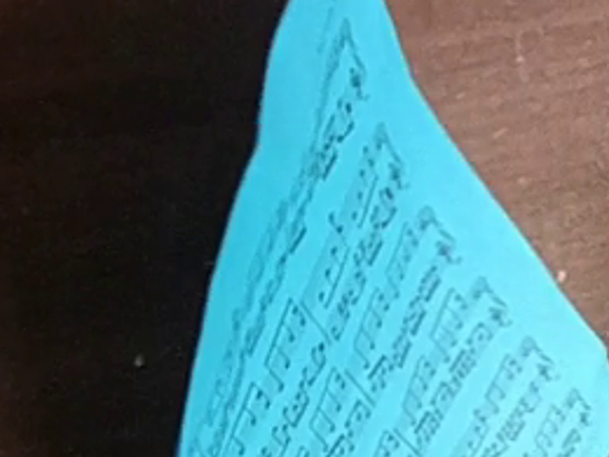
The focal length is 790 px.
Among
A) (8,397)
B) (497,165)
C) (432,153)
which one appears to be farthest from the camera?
(497,165)

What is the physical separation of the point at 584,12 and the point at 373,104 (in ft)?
0.423

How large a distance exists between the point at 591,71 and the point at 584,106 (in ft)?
0.050

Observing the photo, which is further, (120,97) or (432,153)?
(432,153)

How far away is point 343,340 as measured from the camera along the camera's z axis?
234 millimetres

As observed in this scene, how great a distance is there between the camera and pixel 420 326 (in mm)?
254

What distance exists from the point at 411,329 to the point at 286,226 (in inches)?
2.50

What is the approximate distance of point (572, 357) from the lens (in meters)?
0.314

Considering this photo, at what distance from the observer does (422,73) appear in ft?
0.822

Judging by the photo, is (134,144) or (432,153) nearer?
(134,144)

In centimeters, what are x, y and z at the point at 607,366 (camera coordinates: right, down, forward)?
(13.5, 6.3, 33.3)

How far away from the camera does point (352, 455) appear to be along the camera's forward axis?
243 mm

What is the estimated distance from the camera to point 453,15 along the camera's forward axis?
0.257 metres

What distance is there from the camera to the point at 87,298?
0.638 ft

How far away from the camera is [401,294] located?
0.809 feet

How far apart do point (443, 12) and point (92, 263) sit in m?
0.142

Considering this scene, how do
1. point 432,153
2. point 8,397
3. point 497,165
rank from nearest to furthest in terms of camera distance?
point 8,397 < point 432,153 < point 497,165

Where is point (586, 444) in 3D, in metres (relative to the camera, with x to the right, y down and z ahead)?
(0.127, 0.097, 0.332)

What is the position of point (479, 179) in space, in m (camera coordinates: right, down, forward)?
(0.061, -0.016, 0.270)

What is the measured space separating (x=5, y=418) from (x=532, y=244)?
197mm

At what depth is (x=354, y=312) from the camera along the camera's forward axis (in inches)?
9.26

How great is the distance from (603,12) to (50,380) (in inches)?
10.12
